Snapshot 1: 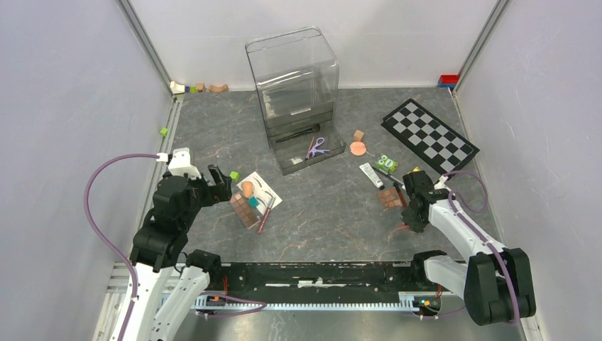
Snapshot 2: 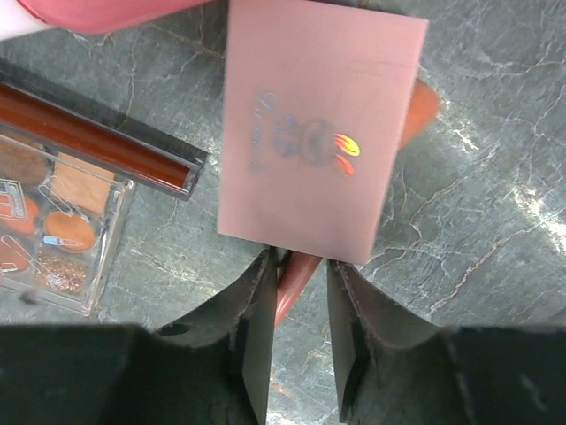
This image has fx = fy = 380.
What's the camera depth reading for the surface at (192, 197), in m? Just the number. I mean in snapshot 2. 0.142
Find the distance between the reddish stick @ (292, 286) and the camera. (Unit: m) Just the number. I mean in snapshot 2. 0.147
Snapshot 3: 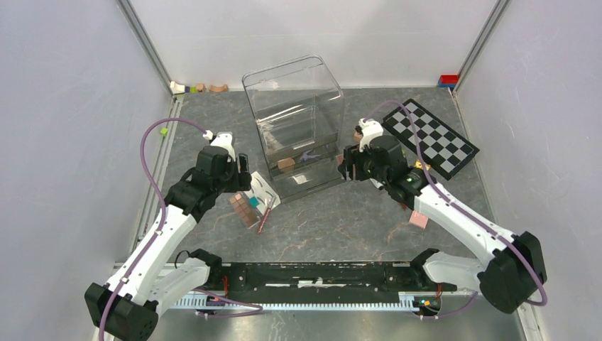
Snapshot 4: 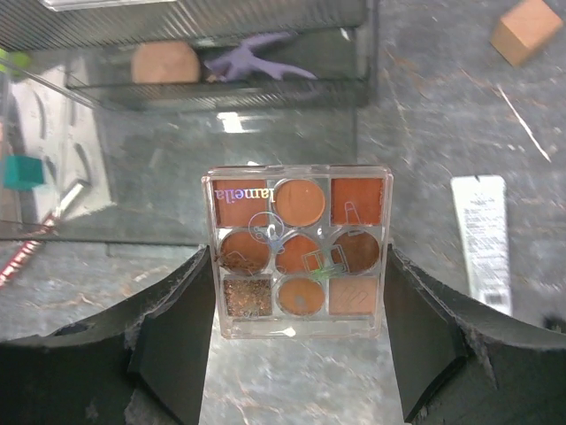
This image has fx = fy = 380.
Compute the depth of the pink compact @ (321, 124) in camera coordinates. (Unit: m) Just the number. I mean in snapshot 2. 0.111
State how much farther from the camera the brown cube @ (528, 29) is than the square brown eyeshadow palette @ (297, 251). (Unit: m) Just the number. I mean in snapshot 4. 0.120
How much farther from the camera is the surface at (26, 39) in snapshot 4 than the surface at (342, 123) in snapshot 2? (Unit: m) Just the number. 0.134
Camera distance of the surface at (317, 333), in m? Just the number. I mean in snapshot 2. 0.173
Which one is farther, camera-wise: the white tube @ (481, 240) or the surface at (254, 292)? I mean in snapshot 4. white tube @ (481, 240)
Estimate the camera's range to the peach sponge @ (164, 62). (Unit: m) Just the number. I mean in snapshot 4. 0.329
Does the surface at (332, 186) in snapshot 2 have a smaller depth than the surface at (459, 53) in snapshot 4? Yes
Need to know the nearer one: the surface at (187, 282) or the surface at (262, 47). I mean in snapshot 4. surface at (187, 282)
